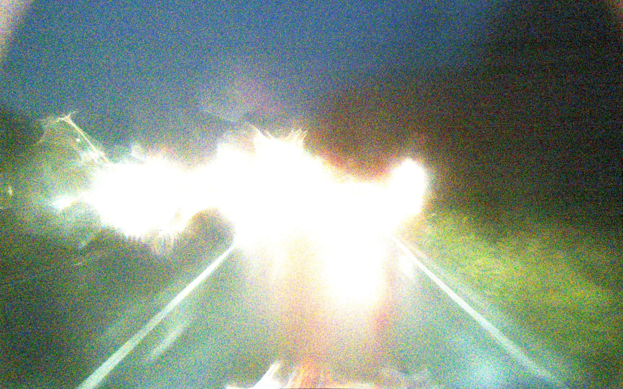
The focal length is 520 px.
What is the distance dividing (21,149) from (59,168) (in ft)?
10.2

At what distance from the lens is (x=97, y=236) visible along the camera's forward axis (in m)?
17.9

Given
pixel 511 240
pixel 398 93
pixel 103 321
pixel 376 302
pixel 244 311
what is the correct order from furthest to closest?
pixel 398 93, pixel 376 302, pixel 511 240, pixel 244 311, pixel 103 321

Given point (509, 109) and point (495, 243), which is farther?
point (509, 109)

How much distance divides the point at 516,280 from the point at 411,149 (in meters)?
24.3

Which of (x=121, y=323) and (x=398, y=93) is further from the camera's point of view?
(x=398, y=93)

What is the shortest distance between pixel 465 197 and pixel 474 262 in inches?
646

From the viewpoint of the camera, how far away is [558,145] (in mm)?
17593

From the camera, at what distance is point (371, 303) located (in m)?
16.0

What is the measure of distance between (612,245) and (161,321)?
26.5ft

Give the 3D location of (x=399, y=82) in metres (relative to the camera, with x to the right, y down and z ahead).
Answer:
(5.14, -6.40, 32.26)

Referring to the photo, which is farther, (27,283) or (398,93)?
(398,93)

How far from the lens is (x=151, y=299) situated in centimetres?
756

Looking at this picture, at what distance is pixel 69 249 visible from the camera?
1388cm

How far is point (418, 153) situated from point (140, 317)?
2770 cm

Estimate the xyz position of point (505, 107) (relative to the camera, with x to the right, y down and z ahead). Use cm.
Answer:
(861, -364, 2384)

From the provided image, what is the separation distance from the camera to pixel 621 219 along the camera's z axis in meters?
12.4

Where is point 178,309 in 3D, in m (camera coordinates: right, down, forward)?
(-1.87, 1.53, 7.10)

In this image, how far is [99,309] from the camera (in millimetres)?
7002

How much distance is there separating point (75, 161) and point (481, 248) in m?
31.3

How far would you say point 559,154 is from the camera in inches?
683

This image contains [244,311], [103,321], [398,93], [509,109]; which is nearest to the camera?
[103,321]

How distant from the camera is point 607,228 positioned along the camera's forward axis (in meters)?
11.0
